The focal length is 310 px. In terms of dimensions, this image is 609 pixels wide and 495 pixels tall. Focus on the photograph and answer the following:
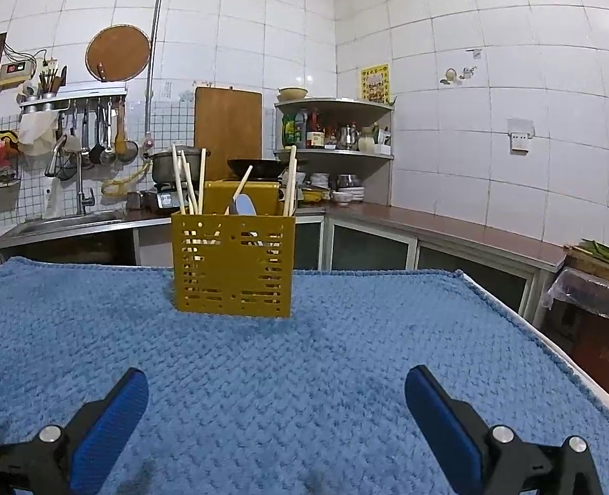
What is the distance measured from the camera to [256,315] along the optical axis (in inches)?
15.33

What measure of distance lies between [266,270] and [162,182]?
3.672 ft

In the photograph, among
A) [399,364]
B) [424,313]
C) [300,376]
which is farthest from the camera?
[424,313]

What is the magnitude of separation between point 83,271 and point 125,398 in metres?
0.558

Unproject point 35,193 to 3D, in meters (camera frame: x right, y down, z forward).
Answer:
(-1.365, -0.324, 1.164)

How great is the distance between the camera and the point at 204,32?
4.959ft

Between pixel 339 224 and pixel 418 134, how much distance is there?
78.9 cm

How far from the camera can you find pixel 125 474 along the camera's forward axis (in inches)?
5.46

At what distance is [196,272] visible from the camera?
37.4 centimetres

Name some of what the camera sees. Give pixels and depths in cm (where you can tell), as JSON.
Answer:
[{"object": "spoon", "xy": [244, 207]}, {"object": "yellow slotted utensil holder", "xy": [232, 262], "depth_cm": 37.3}]

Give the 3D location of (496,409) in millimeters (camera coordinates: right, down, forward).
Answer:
(183, 142, 223)

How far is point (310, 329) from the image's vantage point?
366 mm

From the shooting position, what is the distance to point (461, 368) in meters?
0.291

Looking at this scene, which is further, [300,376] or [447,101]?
[447,101]

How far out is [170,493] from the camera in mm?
135

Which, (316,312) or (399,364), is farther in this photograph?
(316,312)

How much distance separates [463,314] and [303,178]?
5.477ft

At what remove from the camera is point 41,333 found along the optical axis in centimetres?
27.6
